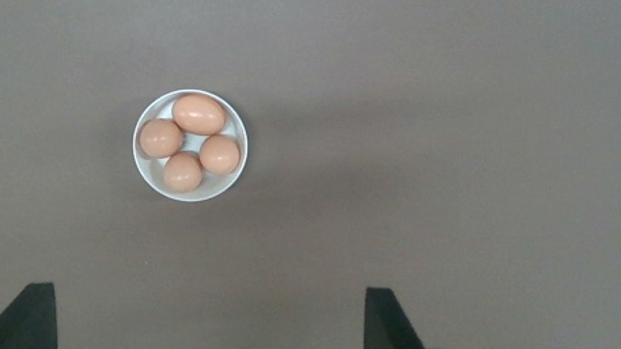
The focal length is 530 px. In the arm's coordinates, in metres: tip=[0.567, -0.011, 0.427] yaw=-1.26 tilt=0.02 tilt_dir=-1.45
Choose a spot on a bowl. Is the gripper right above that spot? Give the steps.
Bowl: at (212, 186)
Spot straight below the gripper: (231, 118)
Offset right in the picture ≈ -0.021 m
Offset up in the picture ≈ -0.070 m
Picture right, in the arm's axes = (cos(yaw), sin(yaw)) = (cos(-1.26), sin(-1.26)) = (0.306, -0.952)
Picture up, in the arm's axes = (-sin(yaw), cos(yaw)) = (0.952, 0.306)
Move = offset right × picture right + offset up × picture up = -0.021 × (0.306, -0.952) + (-0.070) × (0.952, 0.306) = (-0.073, -0.001) m
Target = tip + move = (0.567, -0.011) + (-0.073, -0.001) = (0.494, -0.012) m
Length of the move = √((-0.073)² + (-0.001)²) = 0.073 m
Lined up (within 0.02 m)? 0.073 ≥ 0.02, so no
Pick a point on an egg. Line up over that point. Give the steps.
Egg: at (197, 113)
Spot straight below the gripper: (231, 118)
Offset right in the picture ≈ -0.035 m
Offset up in the picture ≈ 0.010 m
Picture right, in the arm's axes = (cos(yaw), sin(yaw)) = (cos(-1.26), sin(-1.26)) = (0.306, -0.952)
Picture up, in the arm's axes = (-sin(yaw), cos(yaw)) = (0.952, 0.306)
Move = offset right × picture right + offset up × picture up = -0.035 × (0.306, -0.952) + 0.010 × (0.952, 0.306) = (-0.001, 0.036) m
Target = tip + move = (0.567, -0.011) + (-0.001, 0.036) = (0.566, 0.025) m
Length of the move = √((-0.001)² + 0.036²) = 0.036 m
Lined up before moving (within 0.02 m)? 0.036 ≥ 0.02, so no
